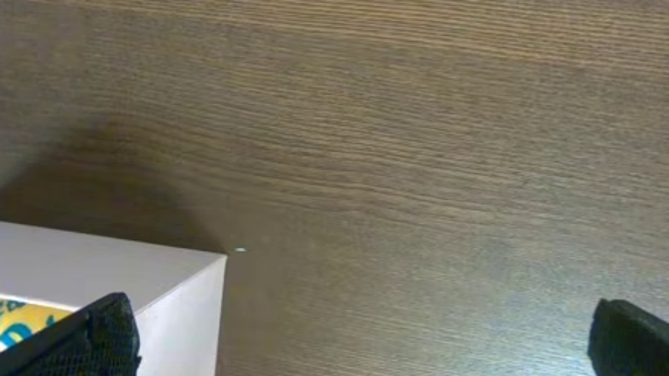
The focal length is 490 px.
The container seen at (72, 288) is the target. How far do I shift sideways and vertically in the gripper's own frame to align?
Left by 139 mm, down by 84 mm.
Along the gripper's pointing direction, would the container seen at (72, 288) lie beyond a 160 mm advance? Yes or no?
No.
